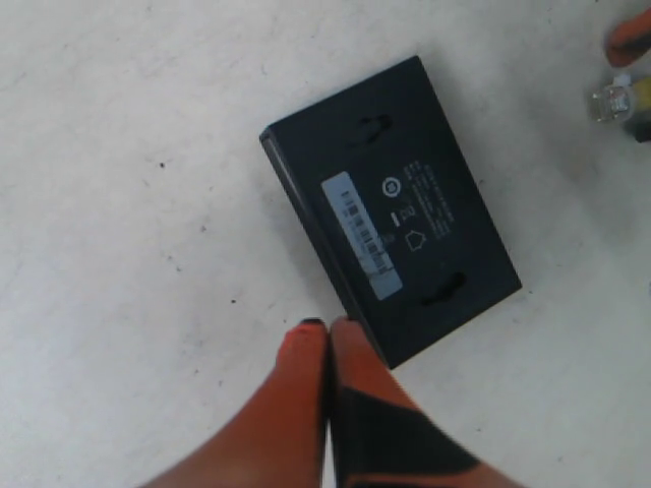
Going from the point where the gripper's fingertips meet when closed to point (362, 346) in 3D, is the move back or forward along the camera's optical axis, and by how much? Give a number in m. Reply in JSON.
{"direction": "back", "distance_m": 0.019}

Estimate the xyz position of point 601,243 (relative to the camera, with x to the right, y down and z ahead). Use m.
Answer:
(0.108, 0.008, 0.197)

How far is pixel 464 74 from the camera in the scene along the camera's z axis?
18.0 cm

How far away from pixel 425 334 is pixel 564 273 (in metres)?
0.073

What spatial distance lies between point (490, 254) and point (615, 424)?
10.1 cm

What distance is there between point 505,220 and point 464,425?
76mm

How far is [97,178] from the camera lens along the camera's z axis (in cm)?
15.0

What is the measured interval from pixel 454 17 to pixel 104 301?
0.150 metres

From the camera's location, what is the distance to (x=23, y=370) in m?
0.146

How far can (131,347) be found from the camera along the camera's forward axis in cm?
15.3

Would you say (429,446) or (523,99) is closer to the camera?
(429,446)

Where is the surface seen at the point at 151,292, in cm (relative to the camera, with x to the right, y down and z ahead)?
(-5.3, 2.2, 15.4)

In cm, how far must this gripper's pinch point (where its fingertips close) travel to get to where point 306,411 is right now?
4.2

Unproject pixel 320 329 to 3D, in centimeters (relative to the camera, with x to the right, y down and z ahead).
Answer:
(-0.1, 2.3, 10.8)

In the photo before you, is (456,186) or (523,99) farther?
(523,99)

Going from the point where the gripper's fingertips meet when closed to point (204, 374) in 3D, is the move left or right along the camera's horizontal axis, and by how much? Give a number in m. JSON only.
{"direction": "left", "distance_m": 0.039}

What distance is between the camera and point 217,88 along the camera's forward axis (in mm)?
158

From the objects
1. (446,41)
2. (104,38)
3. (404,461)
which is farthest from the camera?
(446,41)

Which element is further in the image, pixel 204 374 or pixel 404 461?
pixel 204 374

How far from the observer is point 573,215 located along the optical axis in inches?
7.60

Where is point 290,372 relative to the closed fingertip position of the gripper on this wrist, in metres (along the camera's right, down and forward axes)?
(-0.008, -0.005, -0.030)

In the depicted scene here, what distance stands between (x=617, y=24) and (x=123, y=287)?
20.4cm

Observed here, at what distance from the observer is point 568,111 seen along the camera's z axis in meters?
0.192

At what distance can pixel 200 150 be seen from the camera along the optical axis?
157 mm

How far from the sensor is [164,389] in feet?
0.511

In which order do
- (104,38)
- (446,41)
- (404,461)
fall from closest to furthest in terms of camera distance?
(404,461), (104,38), (446,41)

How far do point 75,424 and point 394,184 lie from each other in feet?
0.388
